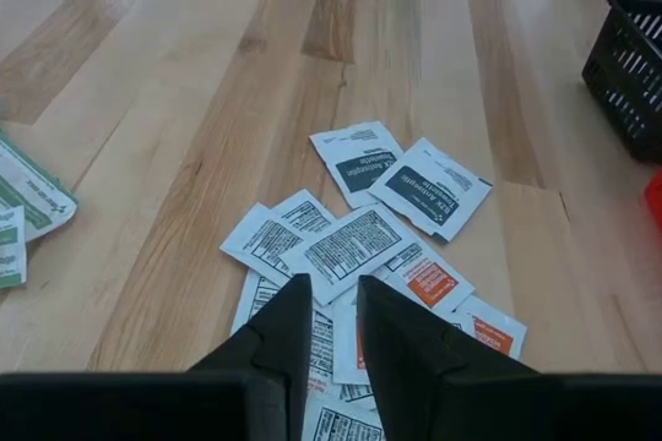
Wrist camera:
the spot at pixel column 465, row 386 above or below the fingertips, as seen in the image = below
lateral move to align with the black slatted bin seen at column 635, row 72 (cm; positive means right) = 20
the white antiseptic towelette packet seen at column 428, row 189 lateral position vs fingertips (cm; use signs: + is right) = 6
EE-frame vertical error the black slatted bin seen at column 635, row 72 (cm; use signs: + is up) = 6
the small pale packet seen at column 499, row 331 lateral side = right
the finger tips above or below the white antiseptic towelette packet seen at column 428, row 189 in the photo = below
